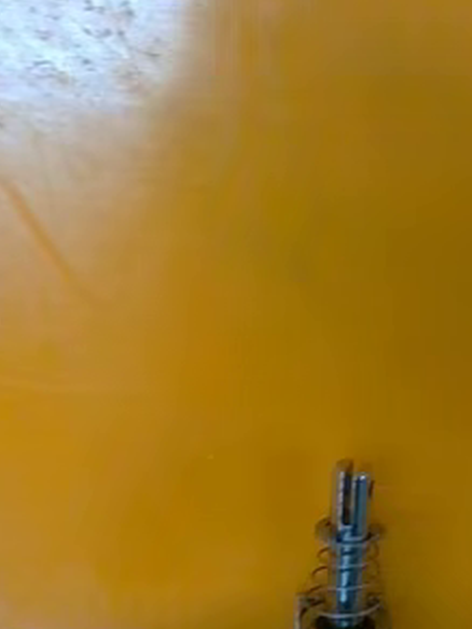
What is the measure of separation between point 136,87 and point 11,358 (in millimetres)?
40

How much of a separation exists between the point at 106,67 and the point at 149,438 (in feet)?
0.16

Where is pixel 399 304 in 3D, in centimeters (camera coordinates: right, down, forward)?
(2.3, -0.1, 11.7)

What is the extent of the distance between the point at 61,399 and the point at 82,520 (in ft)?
0.06

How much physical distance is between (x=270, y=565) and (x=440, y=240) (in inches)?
2.11

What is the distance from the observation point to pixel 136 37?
11.1 centimetres

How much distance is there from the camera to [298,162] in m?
0.11

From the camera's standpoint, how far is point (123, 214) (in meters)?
0.12

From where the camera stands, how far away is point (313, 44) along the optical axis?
0.364ft

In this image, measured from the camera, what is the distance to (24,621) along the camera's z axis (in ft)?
0.41

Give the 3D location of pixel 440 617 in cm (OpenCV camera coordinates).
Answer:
(3.2, 4.7, 12.6)

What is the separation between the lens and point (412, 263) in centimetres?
11.6

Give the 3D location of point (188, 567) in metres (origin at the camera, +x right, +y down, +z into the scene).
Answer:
(-0.007, 0.038, 0.125)

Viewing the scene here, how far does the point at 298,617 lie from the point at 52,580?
3.7cm

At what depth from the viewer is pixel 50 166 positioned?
0.375ft

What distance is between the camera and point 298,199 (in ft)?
0.38

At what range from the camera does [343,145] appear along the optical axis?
0.11m
